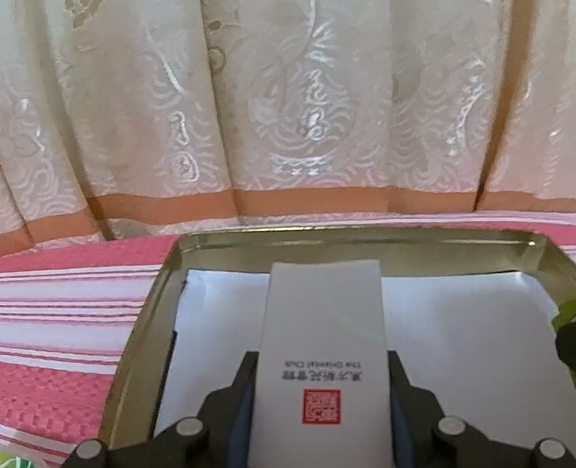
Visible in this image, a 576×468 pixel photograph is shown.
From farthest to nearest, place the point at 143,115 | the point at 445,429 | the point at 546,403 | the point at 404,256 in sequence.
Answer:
the point at 143,115, the point at 404,256, the point at 546,403, the point at 445,429

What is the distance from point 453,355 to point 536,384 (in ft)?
0.20

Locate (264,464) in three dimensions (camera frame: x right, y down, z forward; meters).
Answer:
(-0.008, 0.061, 0.077)

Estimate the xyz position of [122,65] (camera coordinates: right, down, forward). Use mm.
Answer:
(-143, -148, 249)

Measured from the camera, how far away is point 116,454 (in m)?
0.07

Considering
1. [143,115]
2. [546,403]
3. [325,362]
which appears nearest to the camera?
[325,362]

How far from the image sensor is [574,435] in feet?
0.39

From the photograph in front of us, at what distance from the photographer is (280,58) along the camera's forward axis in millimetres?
267

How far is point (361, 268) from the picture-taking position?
0.12 m

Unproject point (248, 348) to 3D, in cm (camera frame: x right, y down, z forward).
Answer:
(-2.5, 6.8, 20.1)

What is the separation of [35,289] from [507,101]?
1.675ft

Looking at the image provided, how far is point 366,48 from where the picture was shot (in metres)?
0.26

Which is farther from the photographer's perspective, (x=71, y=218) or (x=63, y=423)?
(x=71, y=218)

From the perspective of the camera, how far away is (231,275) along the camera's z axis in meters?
0.25

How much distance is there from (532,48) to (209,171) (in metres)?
0.34

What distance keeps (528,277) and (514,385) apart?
0.12m

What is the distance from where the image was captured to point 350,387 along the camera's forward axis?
0.09 metres

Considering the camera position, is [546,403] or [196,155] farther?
[196,155]

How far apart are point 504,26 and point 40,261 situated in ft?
1.73

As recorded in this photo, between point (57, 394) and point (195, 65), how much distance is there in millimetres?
263

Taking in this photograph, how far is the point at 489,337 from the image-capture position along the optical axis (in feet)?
0.65

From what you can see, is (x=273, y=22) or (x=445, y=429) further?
(x=273, y=22)

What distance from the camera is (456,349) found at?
0.19 metres
